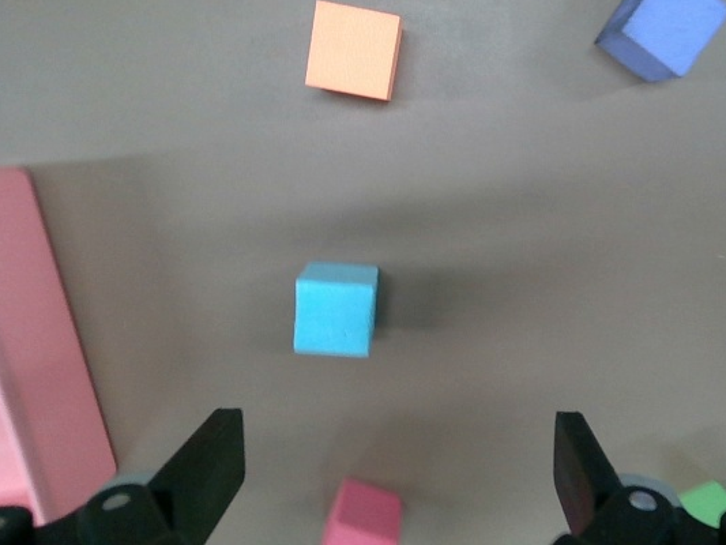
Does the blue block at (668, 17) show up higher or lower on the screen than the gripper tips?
Higher.
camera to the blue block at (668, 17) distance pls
Roughly 383 millimeters.
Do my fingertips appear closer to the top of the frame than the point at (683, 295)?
No.
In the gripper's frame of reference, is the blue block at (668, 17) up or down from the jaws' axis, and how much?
Up by 193 millimeters.
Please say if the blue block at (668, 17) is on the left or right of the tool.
Right.
